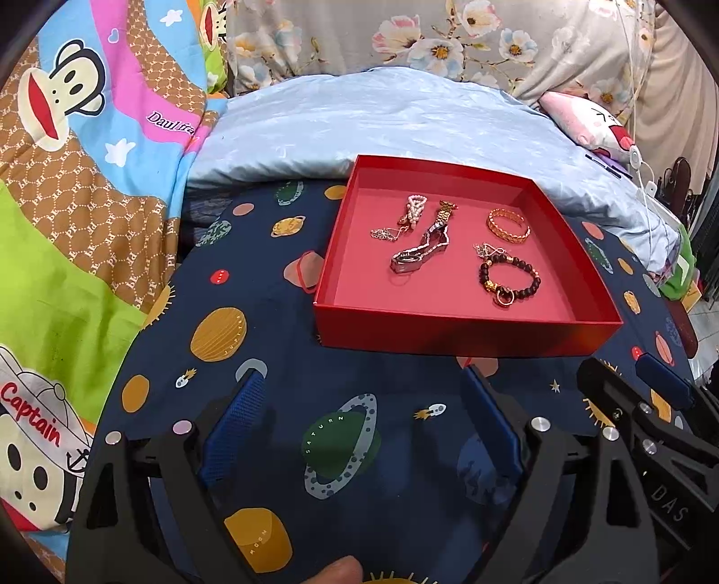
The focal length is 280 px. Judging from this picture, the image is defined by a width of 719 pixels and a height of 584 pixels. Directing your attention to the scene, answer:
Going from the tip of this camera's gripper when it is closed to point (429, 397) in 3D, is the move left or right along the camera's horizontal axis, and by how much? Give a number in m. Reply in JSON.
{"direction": "right", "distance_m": 0.047}

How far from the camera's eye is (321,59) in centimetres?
77.5

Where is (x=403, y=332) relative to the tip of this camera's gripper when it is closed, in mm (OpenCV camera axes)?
(27, -10, 40)

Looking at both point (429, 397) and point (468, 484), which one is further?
point (429, 397)

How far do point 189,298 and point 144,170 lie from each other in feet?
0.843

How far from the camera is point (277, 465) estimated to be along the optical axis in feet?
0.459

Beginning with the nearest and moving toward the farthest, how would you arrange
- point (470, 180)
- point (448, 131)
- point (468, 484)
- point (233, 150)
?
point (468, 484), point (470, 180), point (233, 150), point (448, 131)

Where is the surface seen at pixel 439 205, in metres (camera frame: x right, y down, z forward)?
(0.099, -0.108, 0.322)

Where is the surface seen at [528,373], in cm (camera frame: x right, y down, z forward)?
(13.0, 6.3, 17.8)

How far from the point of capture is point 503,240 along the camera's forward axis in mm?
284

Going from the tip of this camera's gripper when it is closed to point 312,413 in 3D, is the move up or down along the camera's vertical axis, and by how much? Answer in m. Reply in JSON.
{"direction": "down", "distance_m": 0.043}

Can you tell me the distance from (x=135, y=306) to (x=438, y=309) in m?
0.328

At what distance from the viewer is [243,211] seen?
32.5 cm

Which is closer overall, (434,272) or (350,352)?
(350,352)

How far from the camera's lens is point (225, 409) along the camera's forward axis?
81mm

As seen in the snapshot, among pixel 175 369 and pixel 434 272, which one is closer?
pixel 175 369

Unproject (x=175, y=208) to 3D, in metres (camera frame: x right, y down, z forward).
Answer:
(-0.253, -0.116, 0.308)

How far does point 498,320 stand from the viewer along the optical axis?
15.2 cm

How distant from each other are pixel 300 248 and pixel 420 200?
6.23 inches

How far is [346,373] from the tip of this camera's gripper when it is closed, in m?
0.057

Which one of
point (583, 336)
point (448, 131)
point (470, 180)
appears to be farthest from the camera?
point (448, 131)

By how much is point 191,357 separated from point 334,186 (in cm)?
27.3

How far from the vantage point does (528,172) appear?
35.0 centimetres

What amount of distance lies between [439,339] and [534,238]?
0.736 ft

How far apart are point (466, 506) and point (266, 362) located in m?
0.168

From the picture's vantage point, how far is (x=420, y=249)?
0.255 meters

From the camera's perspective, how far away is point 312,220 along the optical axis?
0.303 m
